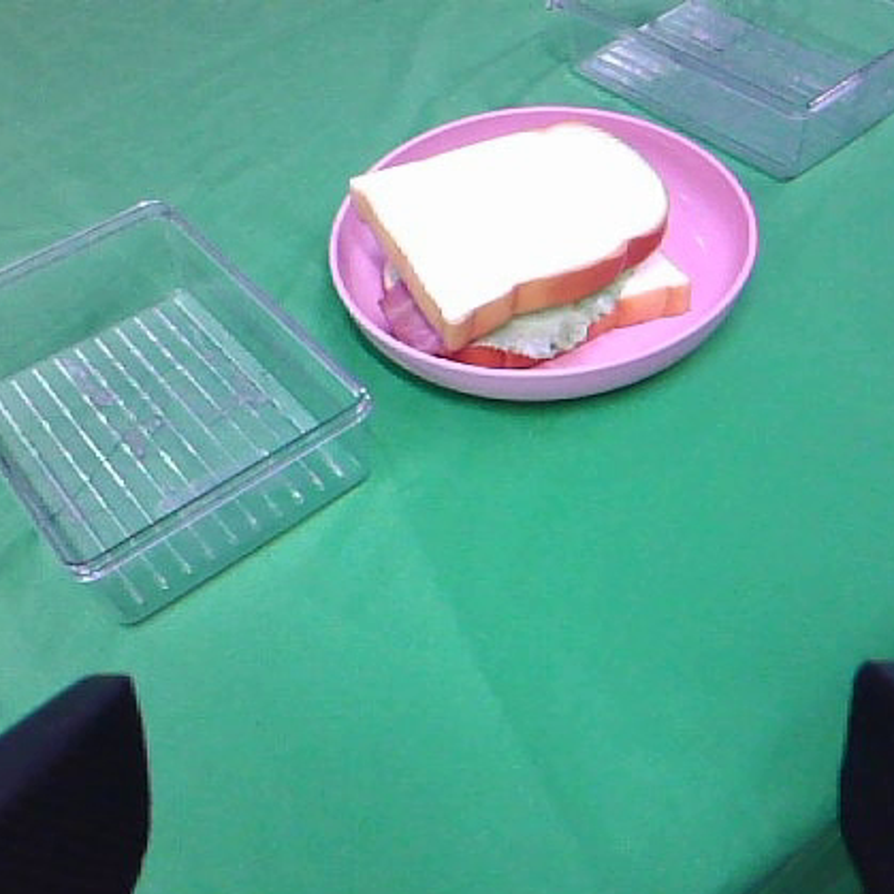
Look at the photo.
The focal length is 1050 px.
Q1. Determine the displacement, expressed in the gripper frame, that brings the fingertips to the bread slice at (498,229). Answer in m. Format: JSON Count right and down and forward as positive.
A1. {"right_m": 0.009, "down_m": -0.002, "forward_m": 0.392}

